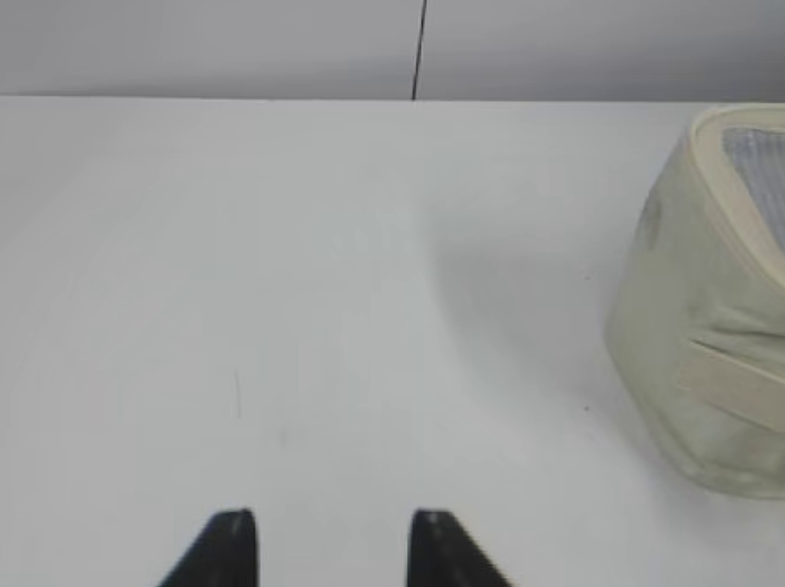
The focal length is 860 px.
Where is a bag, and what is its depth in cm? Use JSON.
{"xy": [750, 303], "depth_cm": 37.1}
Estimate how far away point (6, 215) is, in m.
0.595
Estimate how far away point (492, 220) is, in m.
0.603
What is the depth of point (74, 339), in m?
0.509
